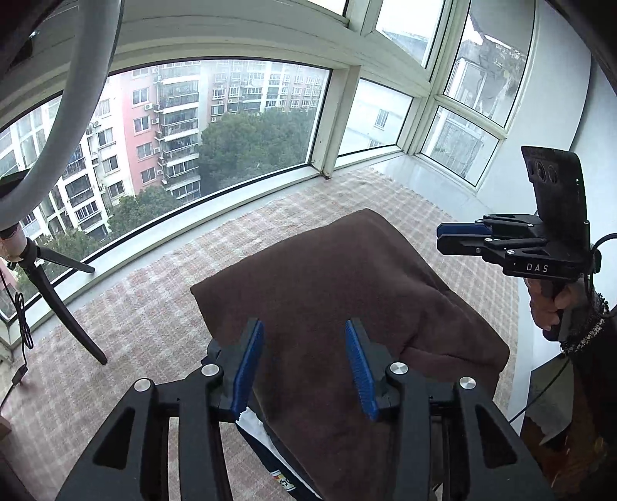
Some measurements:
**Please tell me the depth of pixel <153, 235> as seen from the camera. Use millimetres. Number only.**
384

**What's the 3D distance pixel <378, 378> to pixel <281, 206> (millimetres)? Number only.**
497

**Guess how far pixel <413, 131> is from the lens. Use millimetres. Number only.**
1038

